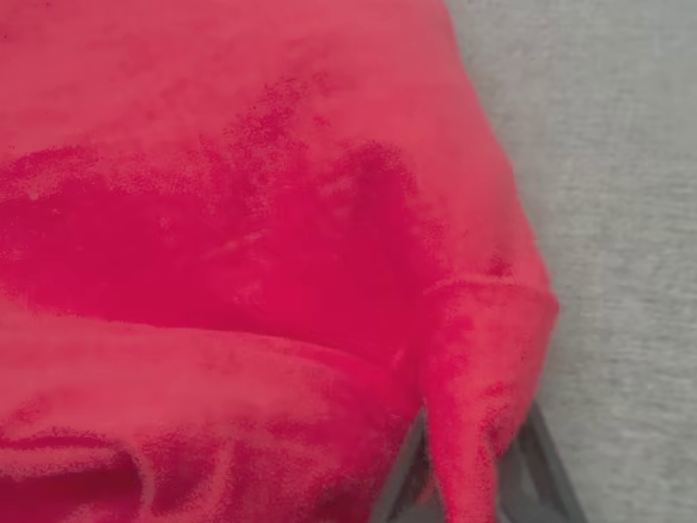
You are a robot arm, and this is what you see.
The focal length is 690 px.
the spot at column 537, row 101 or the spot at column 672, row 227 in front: The spot at column 672, row 227.
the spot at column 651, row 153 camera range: 4.8 inches.
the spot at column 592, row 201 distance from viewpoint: 4.7 inches.
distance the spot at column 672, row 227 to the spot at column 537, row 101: 1.8 inches.
